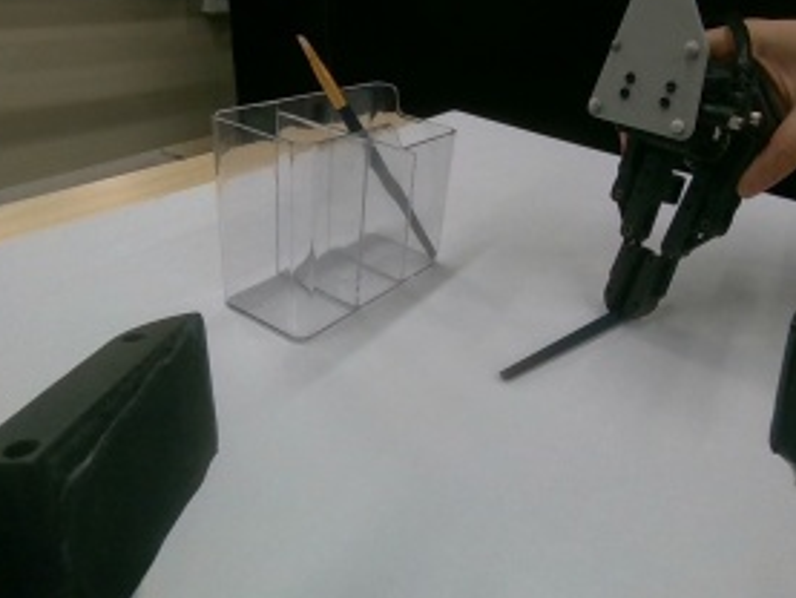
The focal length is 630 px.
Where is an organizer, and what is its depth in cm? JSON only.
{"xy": [329, 191], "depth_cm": 27.9}
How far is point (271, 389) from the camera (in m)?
0.28
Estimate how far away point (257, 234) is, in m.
0.29
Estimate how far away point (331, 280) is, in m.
0.31
